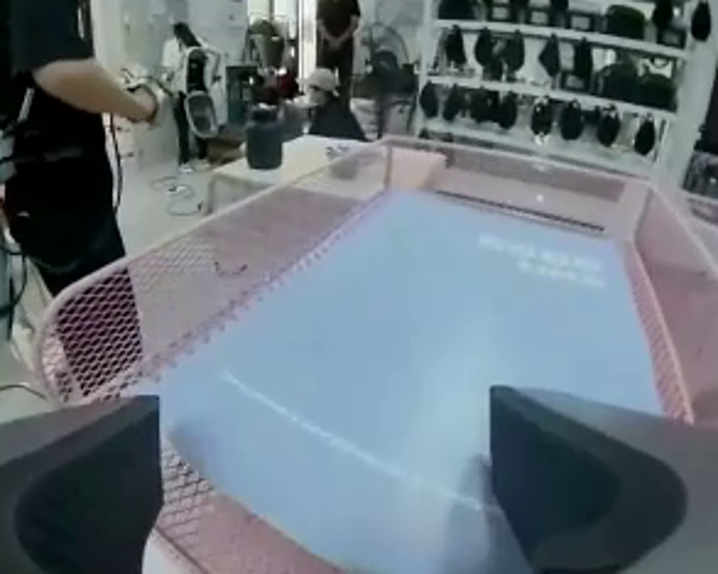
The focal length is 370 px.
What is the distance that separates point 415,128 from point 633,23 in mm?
1760

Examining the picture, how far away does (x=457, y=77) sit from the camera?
2382mm

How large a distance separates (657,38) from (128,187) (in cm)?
459.2

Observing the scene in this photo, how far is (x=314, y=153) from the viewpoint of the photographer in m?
1.396

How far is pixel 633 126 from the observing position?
2.119 metres

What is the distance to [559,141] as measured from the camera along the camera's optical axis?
7.653 feet

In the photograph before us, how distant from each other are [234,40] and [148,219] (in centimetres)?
342.0

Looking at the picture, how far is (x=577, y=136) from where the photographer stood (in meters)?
2.266

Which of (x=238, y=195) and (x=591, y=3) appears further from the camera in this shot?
(x=591, y=3)

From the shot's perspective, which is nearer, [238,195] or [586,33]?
[238,195]

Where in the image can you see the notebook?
[410, 320]

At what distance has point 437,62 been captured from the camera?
2.416m

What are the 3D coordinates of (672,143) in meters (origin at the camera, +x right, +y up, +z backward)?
(2.331, 0.957, -2.156)

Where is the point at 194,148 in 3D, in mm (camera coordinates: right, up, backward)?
(-1750, 1447, -3521)

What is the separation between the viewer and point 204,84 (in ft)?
10.019

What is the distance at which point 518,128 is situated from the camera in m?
2.417

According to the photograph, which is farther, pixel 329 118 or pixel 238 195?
pixel 329 118

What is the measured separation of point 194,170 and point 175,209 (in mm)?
941
